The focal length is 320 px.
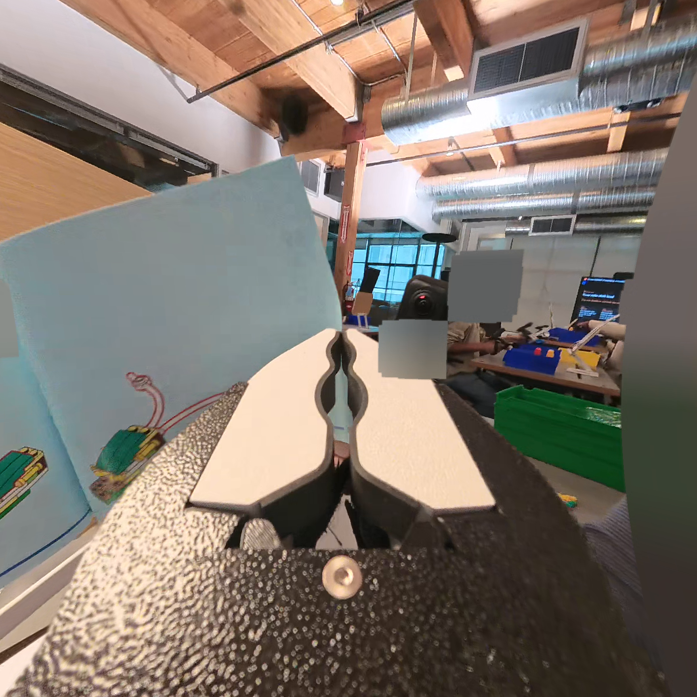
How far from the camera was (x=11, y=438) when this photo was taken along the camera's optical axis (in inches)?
5.30

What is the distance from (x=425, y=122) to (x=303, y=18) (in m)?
1.430

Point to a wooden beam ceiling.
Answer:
(246, 37)

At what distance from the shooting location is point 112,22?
2.753 metres

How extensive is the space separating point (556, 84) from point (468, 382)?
2061 millimetres

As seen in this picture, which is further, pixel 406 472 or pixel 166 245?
pixel 166 245

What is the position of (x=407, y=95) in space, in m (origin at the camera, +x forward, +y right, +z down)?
(2.849, 0.503, -2.186)

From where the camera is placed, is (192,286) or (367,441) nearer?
(367,441)

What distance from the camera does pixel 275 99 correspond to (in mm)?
4197

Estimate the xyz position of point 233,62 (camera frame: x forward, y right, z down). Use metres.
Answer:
(3.593, -1.290, -3.175)

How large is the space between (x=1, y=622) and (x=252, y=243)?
0.178 meters

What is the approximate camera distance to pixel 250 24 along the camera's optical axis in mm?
2576

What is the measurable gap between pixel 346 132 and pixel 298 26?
1.161m

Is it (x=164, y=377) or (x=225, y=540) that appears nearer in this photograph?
(x=225, y=540)

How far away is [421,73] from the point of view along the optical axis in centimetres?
339.3

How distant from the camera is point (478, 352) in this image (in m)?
2.397

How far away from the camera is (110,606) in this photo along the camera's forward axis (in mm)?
47

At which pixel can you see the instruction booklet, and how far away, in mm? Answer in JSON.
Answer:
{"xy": [164, 304], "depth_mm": 136}

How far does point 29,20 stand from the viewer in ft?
7.919
